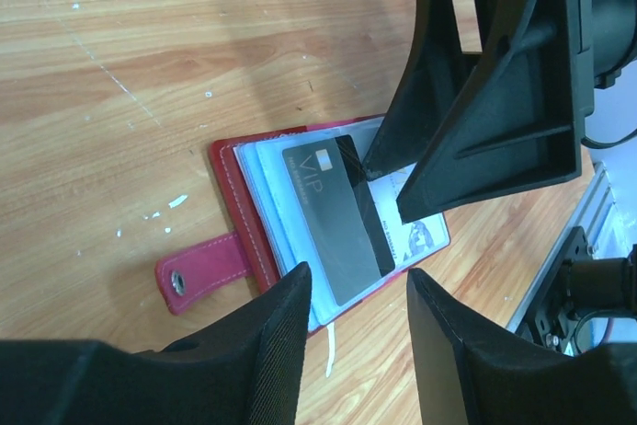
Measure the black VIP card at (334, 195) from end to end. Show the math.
True span ≈ 8.4 cm
Opposite edges: (315, 142), (367, 286)
Apparent span = sqrt((367 - 315)^2 + (286 - 142)^2) = 153 px
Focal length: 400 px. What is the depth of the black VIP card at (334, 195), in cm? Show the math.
Depth = focal length * true span / apparent span = 400 * 8.4 / 153 = 22.0 cm
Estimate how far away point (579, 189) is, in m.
0.540
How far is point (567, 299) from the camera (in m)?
0.416
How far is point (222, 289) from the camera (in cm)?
17.8
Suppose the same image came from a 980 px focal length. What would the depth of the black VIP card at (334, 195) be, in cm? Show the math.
Depth = focal length * true span / apparent span = 980 * 8.4 / 153 = 53.8 cm
